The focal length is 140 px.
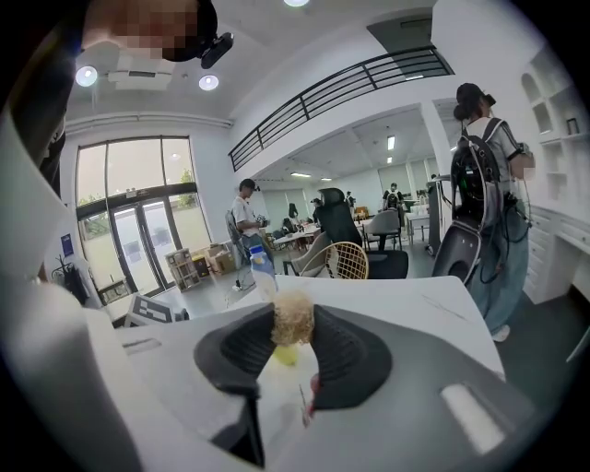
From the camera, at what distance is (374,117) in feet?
6.02

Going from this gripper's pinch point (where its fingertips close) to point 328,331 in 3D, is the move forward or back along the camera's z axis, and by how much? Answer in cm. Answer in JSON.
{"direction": "back", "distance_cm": 3.2}

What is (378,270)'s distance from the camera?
3.219 ft

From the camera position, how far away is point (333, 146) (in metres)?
3.28

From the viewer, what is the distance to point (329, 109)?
2.12 metres

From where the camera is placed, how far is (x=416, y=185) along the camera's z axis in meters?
4.10

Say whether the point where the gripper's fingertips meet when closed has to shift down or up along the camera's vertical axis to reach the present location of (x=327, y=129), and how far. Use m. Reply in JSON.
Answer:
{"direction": "up", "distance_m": 2.115}

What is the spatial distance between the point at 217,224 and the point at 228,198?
924 mm

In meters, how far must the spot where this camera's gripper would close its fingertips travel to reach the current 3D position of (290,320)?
0.02

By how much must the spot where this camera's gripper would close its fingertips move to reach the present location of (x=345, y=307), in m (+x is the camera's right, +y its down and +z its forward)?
(0.137, 0.138, 0.227)

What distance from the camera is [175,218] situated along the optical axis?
3164 mm

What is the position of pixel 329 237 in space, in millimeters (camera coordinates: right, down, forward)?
(264, 15, 1079)

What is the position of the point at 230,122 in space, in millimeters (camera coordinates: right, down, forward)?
(-2271, -3898, 3724)

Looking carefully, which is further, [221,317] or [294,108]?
[294,108]

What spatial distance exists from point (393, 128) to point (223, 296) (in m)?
5.12

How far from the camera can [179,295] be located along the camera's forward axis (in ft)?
7.59

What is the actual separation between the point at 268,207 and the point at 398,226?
448.1 cm

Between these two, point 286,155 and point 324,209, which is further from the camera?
point 286,155

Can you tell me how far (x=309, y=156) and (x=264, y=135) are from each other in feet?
4.65

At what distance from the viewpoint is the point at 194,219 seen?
3.59 meters

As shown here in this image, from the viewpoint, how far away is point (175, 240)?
10.180ft

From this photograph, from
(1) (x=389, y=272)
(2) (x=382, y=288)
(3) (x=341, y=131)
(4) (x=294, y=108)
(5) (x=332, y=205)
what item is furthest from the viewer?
(4) (x=294, y=108)

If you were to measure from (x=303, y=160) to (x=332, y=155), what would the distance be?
90.8 cm

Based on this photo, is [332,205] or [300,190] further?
[300,190]

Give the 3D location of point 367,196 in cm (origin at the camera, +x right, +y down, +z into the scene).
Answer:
(289.2, -157.1, 518.3)

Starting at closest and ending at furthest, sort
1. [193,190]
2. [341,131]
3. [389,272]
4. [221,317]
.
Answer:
[221,317]
[389,272]
[341,131]
[193,190]

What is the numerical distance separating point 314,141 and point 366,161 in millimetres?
3097
